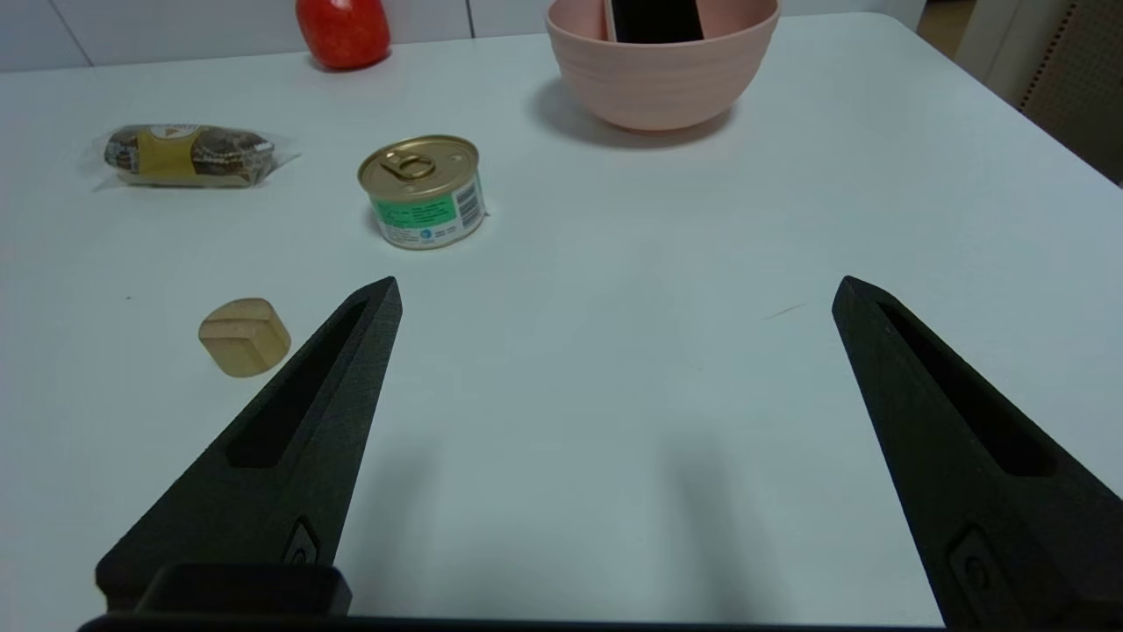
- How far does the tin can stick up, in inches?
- Roughly 1.5 inches
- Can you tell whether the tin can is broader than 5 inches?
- No
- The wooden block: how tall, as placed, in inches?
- Roughly 0.8 inches
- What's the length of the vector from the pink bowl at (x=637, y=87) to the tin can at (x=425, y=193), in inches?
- Roughly 5.6 inches
